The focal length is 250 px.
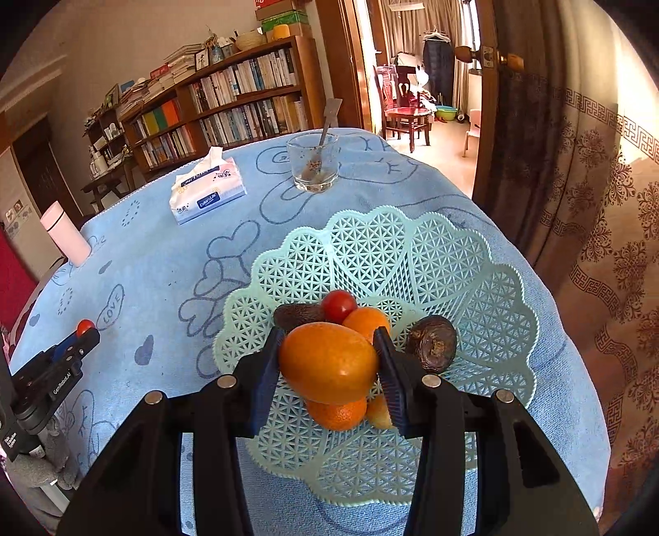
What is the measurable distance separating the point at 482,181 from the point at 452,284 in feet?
1.858

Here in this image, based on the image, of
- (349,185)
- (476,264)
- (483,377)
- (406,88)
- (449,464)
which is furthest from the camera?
(406,88)

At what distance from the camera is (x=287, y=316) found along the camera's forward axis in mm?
178

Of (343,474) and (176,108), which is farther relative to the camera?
(176,108)

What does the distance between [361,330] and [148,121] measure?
2168 millimetres

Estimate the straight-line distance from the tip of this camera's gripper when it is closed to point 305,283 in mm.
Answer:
94

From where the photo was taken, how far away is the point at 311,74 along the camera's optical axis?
0.932 metres

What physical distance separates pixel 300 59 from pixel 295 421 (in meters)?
1.227

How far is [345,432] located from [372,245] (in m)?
0.153

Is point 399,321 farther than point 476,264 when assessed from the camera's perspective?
Yes

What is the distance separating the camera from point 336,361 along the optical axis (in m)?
0.094

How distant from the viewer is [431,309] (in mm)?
195

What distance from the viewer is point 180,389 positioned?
184mm

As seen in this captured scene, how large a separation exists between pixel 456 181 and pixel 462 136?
144.6cm

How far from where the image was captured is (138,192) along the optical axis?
0.460 metres

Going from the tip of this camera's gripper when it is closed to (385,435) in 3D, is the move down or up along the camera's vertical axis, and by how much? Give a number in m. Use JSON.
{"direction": "down", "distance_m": 0.071}

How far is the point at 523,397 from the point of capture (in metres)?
0.093

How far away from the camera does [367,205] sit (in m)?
0.306

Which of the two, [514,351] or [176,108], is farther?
[176,108]

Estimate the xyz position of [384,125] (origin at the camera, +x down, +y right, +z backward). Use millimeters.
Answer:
(-1600, 646, -2442)

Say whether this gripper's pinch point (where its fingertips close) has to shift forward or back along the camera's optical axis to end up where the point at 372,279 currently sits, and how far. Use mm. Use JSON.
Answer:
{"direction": "forward", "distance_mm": 92}

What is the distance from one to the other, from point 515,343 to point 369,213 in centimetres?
15.4

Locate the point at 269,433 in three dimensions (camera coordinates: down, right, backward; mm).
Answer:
(99, -34, -128)

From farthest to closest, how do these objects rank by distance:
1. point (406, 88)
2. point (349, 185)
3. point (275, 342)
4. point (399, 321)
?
1. point (406, 88)
2. point (349, 185)
3. point (399, 321)
4. point (275, 342)

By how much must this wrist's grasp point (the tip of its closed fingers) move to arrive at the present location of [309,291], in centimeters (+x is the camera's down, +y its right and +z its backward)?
(-1.8, -1.6, -8.9)

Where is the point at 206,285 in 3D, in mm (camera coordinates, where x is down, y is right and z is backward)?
(17, -135, -264)

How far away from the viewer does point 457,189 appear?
27.5cm
